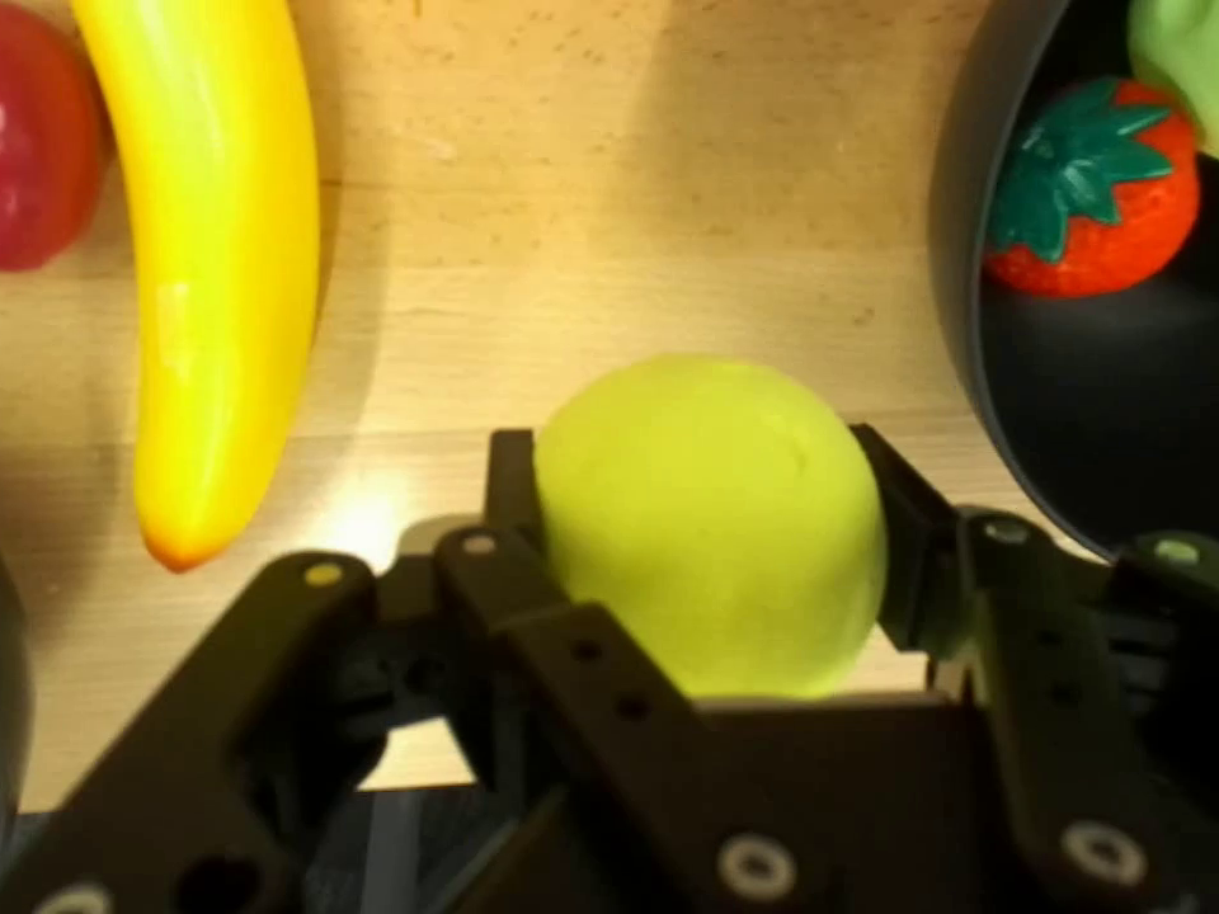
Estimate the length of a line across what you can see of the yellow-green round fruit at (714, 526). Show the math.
Real span ≈ 5.1 cm
Opposite edges: (544, 526), (884, 526)
Span in pixels = 884 - 544 = 340 px
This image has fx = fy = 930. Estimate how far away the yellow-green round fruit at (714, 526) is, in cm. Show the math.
Depth = focal length * real span / span in pixels = 930 * 5.1 / 340 = 13.9 cm
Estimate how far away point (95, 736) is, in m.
0.298
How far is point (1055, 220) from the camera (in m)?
0.215
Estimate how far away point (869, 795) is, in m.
0.083
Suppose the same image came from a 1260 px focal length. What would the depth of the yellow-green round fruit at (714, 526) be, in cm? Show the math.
Depth = focal length * real span / span in pixels = 1260 * 5.1 / 340 = 18.9 cm
